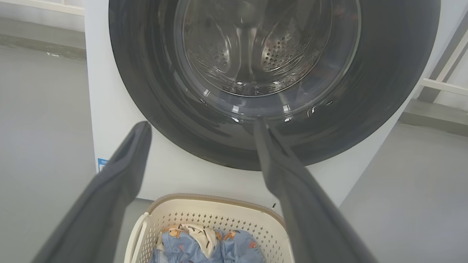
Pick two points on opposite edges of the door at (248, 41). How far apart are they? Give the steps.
Real span ≈ 47.8 cm
Endpoints: (111, 41), (433, 41)
Span in the image = 433 − 111 = 322 px
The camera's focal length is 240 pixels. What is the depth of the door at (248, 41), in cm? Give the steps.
Depth = focal length × real span ÷ span in the image = 240 × 47.8 ÷ 322 = 35.6 cm
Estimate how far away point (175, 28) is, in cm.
40.6
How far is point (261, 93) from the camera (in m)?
0.485
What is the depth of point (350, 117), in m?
0.409
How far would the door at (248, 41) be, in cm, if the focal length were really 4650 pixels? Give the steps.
Depth = focal length × real span ÷ span in the image = 4650 × 47.8 ÷ 322 = 690.3 cm
